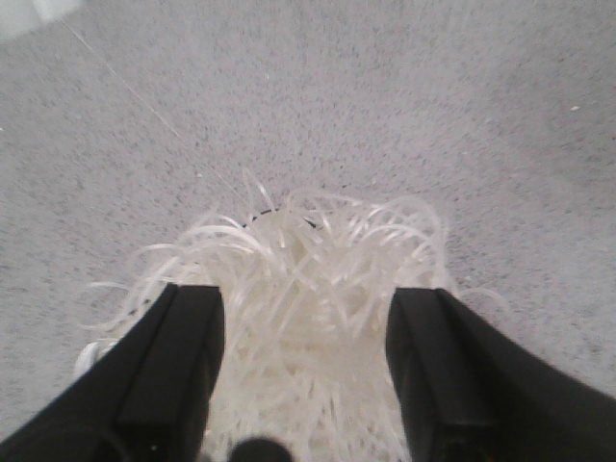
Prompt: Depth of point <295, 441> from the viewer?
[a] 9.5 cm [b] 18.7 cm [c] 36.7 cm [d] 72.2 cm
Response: [b] 18.7 cm

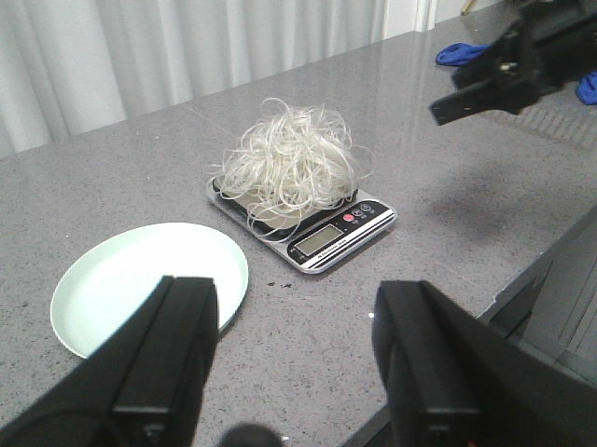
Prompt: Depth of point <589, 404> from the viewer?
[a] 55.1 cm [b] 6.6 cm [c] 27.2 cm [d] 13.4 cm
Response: [b] 6.6 cm

